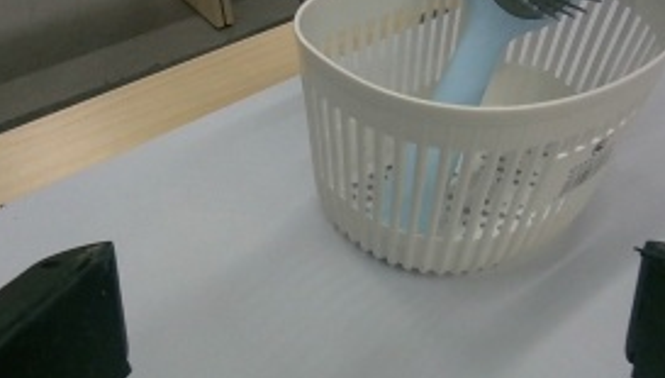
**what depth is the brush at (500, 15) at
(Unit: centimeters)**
23.2 cm

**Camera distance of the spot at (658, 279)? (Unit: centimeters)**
8.3 cm

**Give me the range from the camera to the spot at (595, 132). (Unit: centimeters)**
19.2 cm

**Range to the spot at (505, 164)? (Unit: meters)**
0.186 m

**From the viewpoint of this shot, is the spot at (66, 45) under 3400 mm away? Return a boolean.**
True

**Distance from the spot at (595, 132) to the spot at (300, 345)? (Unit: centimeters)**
14.3 cm

